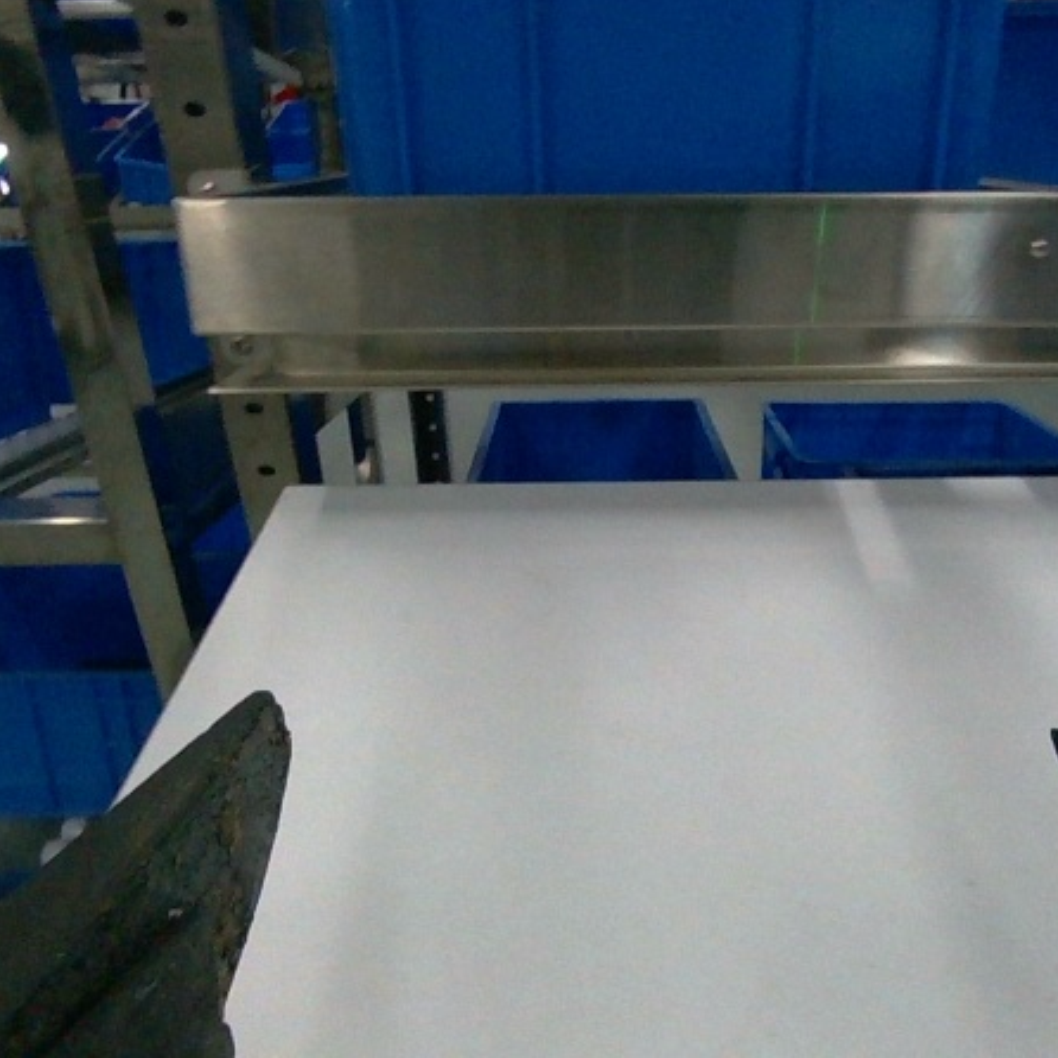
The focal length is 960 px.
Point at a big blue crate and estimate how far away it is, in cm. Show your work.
Pixel: (520, 55)
Opposite edges: (338, 56), (995, 56)
Span in the image = 995 - 338 = 657 px
Physical span ≈ 32.5 cm
Distance from the camera = focal length * physical span / span in the image = 960 * 32.5 / 657 = 47.5 cm
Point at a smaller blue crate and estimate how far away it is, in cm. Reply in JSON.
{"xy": [684, 454], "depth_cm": 159.4}
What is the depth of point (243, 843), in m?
0.088
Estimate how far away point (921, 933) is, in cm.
33.1
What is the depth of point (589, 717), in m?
0.426
